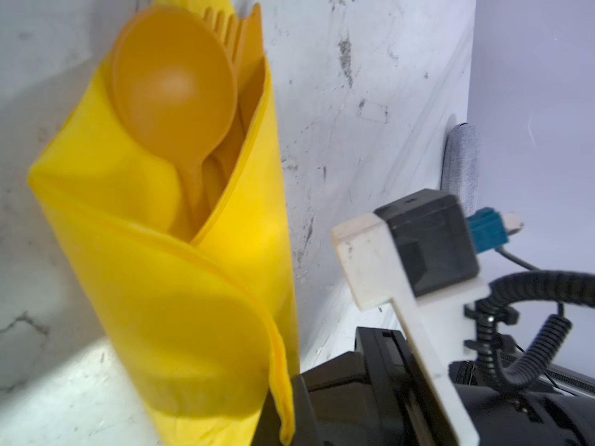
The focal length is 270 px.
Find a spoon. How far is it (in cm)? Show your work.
Position in the image: (173, 83)
Edge pixels: (139, 141), (234, 75)
Size in pixels = √((234 - 139)² + (141 - 75)²) = 116 px
Real size ≈ 3.9 cm
Depth = focal length × real size / size in pixels = 270 × 3.9 / 116 = 9.1 cm
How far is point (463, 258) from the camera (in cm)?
9.5
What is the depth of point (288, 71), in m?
0.144
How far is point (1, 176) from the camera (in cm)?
7.4
